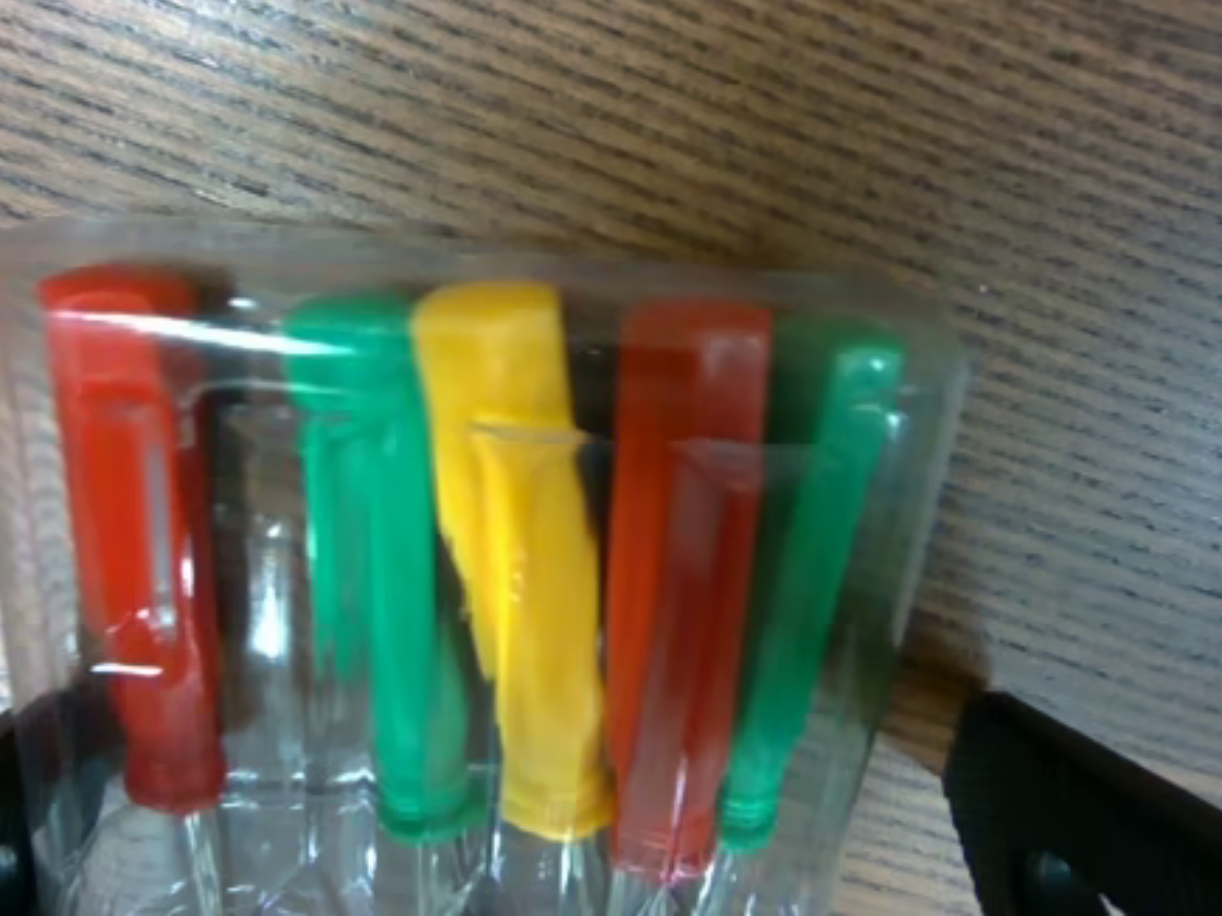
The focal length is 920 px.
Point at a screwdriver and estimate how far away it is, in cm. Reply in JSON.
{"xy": [127, 372], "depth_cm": 6.8}
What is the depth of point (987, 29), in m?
0.076
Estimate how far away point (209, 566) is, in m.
0.075
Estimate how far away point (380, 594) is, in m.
0.075
